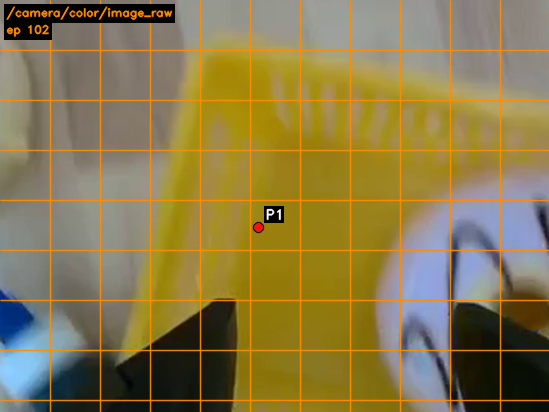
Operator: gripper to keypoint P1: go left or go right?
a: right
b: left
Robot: b: left
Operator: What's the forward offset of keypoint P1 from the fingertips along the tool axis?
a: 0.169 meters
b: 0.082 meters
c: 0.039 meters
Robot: b: 0.082 meters
